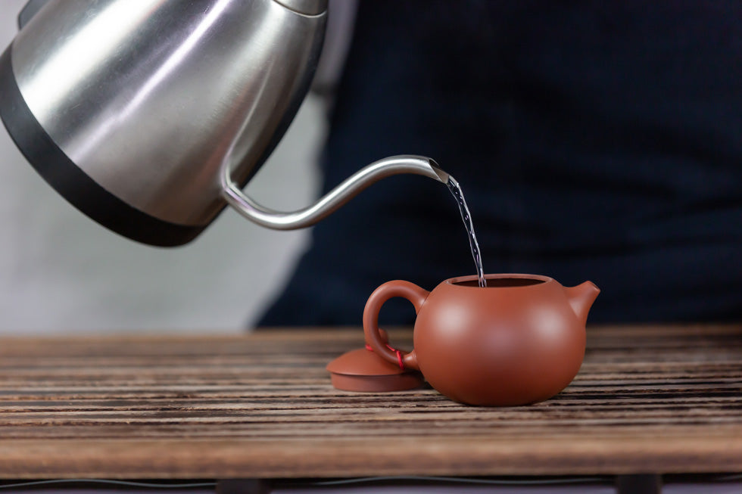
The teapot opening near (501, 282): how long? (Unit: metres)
0.048 metres.
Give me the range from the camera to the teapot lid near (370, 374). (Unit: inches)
22.2 inches.
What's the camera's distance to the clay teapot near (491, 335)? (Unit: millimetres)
513 millimetres.
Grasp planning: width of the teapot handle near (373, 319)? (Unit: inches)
1.1 inches.
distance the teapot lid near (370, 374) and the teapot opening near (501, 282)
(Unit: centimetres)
8.3 centimetres.
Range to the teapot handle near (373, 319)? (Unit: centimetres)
56.0 centimetres.
